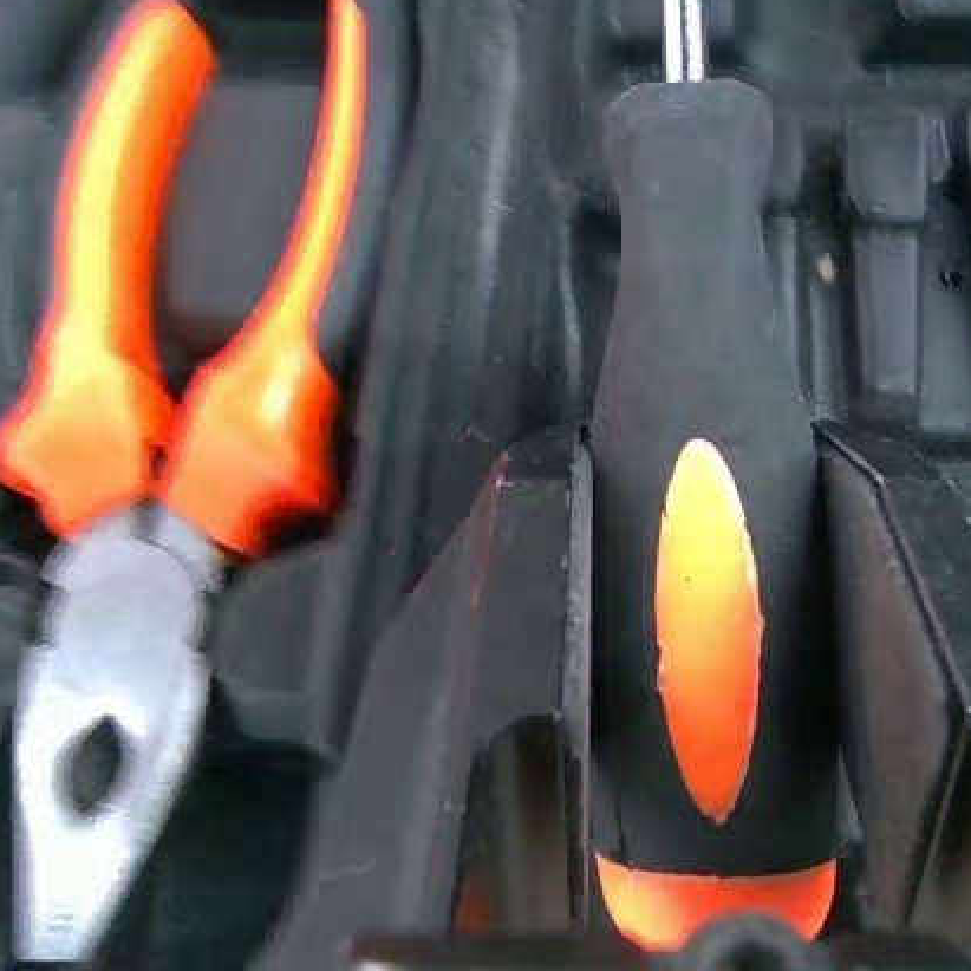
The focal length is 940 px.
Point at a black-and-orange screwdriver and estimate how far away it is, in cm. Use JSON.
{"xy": [702, 549], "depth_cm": 7.7}
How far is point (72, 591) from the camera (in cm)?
11.5
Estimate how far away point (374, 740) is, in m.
0.058
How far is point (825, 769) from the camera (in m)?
0.079
